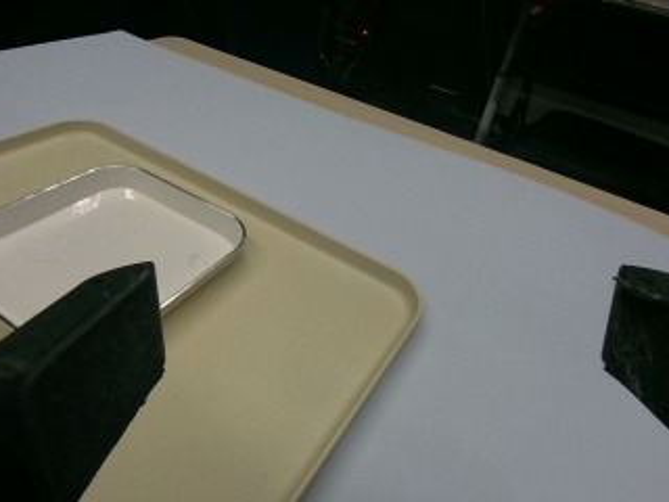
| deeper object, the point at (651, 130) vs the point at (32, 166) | the point at (651, 130) |
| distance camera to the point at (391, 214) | 15.9 in |
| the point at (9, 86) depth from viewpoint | 19.5 in |
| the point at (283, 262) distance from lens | 13.1 in |
